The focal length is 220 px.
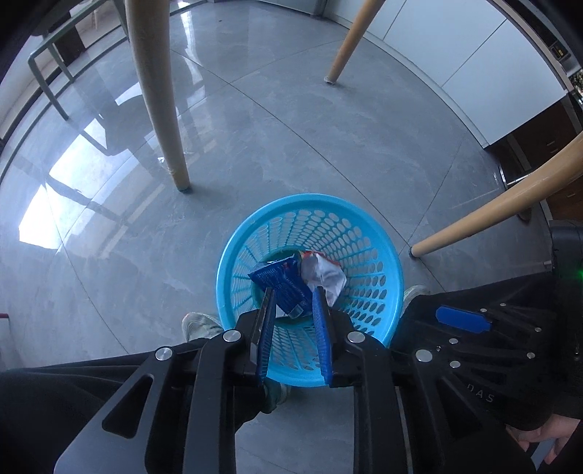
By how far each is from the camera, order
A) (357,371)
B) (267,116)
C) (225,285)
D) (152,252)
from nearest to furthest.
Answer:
(357,371), (225,285), (152,252), (267,116)

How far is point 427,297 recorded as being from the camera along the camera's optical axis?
419mm

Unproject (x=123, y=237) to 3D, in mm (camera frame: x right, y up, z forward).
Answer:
(-450, 10, 462)

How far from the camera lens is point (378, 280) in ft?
1.116

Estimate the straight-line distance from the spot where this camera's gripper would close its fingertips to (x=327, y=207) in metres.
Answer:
0.207

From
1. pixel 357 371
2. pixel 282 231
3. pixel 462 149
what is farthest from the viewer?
pixel 462 149

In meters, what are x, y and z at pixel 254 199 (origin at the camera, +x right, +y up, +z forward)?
(-0.099, 0.101, 0.536)

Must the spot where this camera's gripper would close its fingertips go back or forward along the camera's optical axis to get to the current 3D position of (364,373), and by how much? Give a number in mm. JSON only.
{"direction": "back", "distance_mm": 72}

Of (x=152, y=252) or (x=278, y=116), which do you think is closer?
(x=152, y=252)

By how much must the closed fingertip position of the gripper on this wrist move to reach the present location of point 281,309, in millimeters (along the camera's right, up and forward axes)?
(-28, -112, 332)

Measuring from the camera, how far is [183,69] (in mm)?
576

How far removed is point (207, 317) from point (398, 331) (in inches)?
16.53

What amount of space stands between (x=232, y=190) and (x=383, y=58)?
993 millimetres

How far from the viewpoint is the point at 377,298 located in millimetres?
337

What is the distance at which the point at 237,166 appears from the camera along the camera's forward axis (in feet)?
1.787

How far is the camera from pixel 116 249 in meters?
0.452

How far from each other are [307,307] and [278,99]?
608 millimetres

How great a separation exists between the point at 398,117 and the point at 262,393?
92.0cm

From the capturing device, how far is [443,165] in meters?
0.675

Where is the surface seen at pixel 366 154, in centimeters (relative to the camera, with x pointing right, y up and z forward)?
(21.6, 26.1, 61.5)

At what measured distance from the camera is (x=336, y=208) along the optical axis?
0.309 m

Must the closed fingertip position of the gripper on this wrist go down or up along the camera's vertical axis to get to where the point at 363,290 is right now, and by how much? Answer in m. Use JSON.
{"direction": "down", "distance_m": 0.054}

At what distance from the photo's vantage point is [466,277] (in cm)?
61.2

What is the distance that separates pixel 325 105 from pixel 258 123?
23.3 cm

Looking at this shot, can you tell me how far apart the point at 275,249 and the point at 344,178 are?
276 millimetres

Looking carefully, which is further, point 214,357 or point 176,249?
point 176,249

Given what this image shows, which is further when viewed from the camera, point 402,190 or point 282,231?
point 402,190
